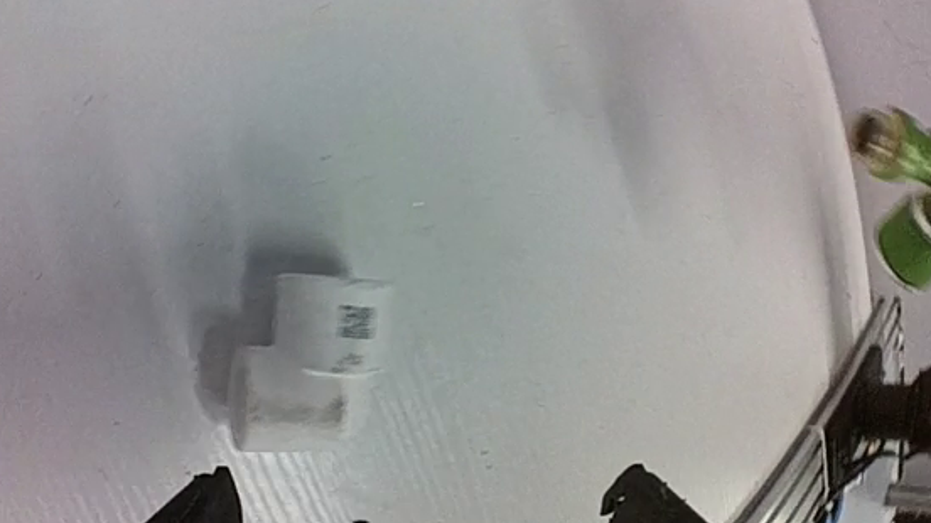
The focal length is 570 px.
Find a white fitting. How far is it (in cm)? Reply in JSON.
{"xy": [299, 390], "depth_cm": 15.4}
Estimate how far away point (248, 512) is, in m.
0.17
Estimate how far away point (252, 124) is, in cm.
18.2
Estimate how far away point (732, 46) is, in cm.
37.3
